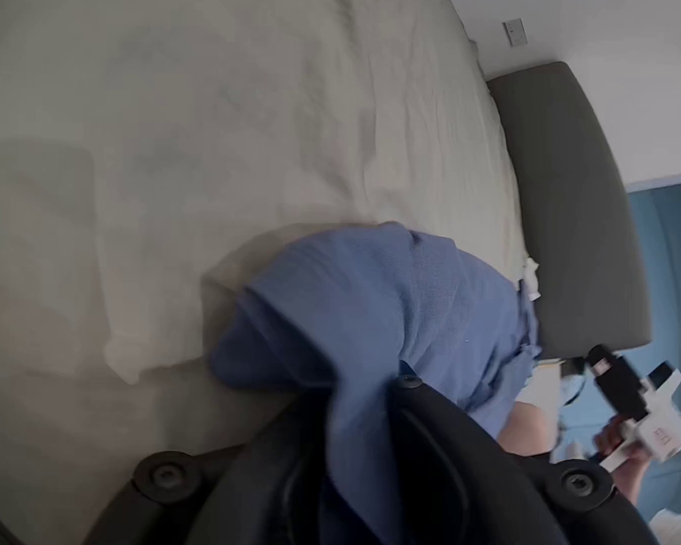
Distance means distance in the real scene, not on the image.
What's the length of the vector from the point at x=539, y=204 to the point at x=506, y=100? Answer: roughly 633mm
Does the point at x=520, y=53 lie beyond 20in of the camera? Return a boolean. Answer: True
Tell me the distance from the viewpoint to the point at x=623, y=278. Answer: About 713mm from the camera.
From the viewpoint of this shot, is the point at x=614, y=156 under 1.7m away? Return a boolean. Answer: True
